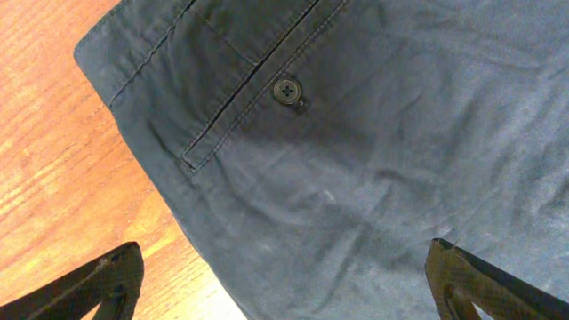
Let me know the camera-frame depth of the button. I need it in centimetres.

16.5 cm from the camera.

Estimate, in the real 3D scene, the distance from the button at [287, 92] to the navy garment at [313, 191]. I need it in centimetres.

They're about 5.8 cm apart.

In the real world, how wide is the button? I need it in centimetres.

Roughly 1.5 cm.

